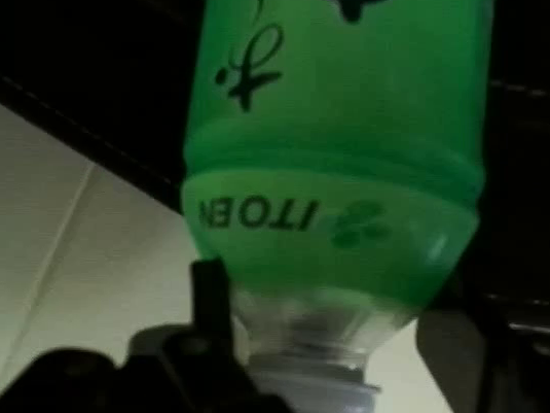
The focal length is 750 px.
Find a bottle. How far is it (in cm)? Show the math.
Pixel: (331, 147)
Edges: (185, 146), (481, 164)
Span in the image = √((481 − 185)² + (164 − 146)²) = 297 px
Physical span ≈ 5.9 cm
Depth = focal length × physical span / span in the image = 750 × 5.9 / 297 = 14.9 cm
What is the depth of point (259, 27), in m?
0.155
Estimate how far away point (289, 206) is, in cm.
14.2
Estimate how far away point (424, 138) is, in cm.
14.2
